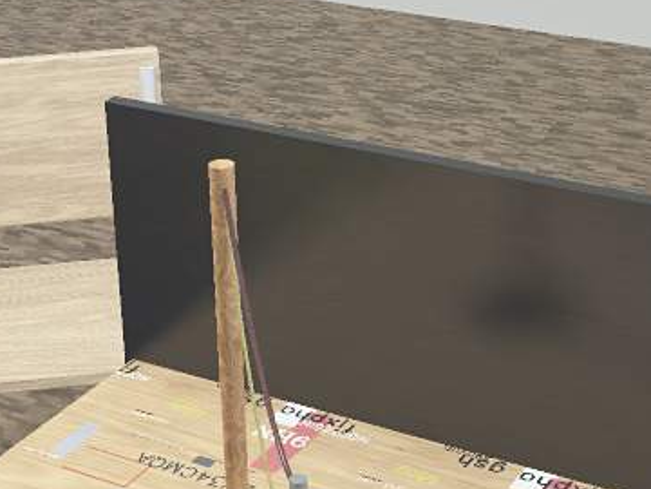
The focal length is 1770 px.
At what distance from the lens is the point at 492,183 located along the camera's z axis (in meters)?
1.76

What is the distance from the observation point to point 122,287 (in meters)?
2.07

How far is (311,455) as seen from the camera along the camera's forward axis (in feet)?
6.24

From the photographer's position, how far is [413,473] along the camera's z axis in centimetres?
186.5

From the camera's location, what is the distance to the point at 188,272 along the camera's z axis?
6.588 feet

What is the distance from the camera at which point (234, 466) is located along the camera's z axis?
161.4 centimetres

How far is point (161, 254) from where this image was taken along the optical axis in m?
2.02

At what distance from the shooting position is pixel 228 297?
5.057 feet
